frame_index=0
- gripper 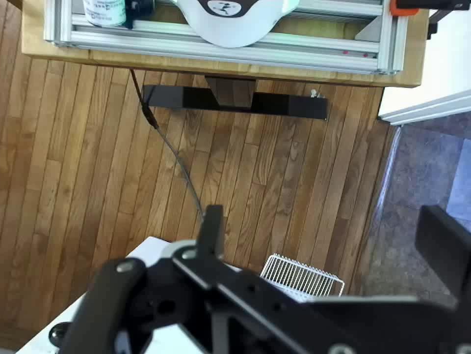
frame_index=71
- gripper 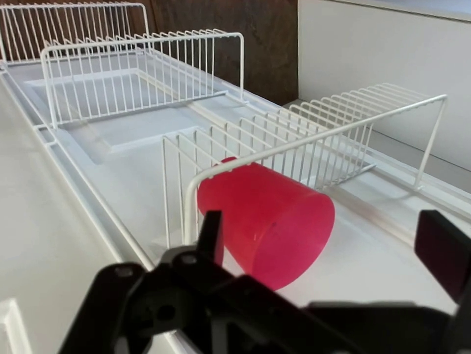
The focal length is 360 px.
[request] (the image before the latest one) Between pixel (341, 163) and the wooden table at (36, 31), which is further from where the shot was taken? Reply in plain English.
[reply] Pixel (341, 163) is the farther one.
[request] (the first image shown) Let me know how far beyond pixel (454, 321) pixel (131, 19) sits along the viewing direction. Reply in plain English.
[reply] Pixel (131, 19) is farther by 0.42 metres.
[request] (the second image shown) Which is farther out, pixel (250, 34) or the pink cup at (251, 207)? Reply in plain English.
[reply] Pixel (250, 34) sits farther back.
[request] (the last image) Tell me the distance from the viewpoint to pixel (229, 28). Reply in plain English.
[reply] It's about 1.03 metres away.
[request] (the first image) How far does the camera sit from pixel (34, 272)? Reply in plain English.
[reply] Roughly 1.44 metres.
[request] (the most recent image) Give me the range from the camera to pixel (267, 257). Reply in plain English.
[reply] 0.23 metres, roughly.
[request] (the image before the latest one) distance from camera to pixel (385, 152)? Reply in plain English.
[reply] 1.31 metres.
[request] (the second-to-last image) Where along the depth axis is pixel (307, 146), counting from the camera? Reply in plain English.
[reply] Looks like 1.32 metres.
